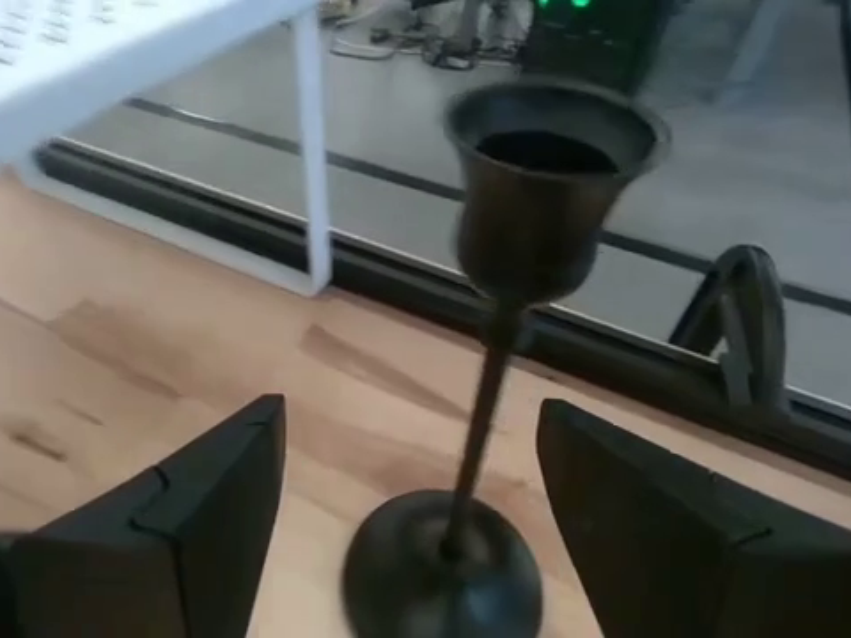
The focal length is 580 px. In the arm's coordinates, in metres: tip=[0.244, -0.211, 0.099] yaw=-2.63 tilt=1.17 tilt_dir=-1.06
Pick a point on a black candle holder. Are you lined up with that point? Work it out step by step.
Black candle holder: at (493, 337)
Going straight down, the gripper lands at: (392, 625)
Error right in the picture ≈ 0.016 m
Error up in the picture ≈ 0.017 m
Picture right, in the arm's axes = (cos(yaw), sin(yaw)) = (cos(-2.63), sin(-2.63)) = (-0.872, -0.490)
Picture up, in the arm's axes = (-sin(yaw), cos(yaw)) = (0.490, -0.872)
Move = error right · picture right + error up · picture up = 0.016 · (-0.872, -0.490) + 0.017 · (0.490, -0.872) = (-0.006, -0.023) m
Goal = tip + move = (0.244, -0.211) + (-0.006, -0.023) = (0.238, -0.234) m
Length of the move = √((-0.006)² + (-0.023)²) = 0.024 m
Lined up (within 0.02 m)? 0.024 ≥ 0.02, so no
